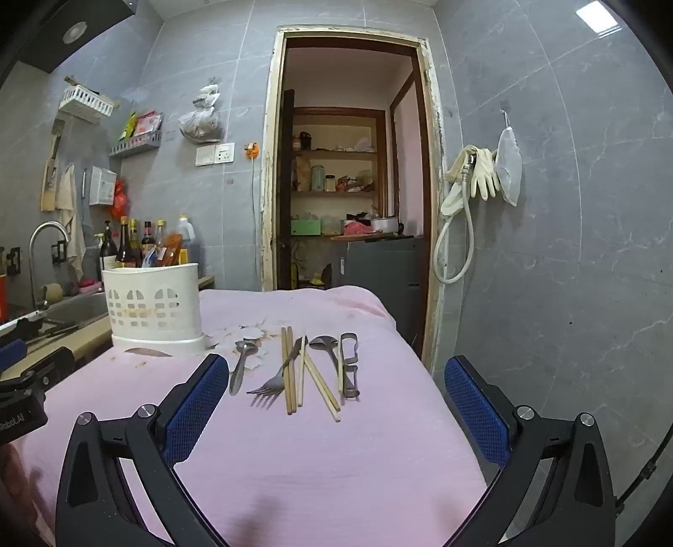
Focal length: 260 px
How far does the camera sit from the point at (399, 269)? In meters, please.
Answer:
Somewhere near 1.424 m.
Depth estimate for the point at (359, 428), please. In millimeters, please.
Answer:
Roughly 201 mm.
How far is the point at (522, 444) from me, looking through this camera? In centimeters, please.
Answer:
Roughly 4.7 cm from the viewpoint.
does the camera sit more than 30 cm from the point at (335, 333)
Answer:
yes
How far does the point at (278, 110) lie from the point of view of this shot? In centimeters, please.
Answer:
Roughly 90.4 cm.
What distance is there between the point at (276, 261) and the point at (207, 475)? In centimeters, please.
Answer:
approx 93.8 cm
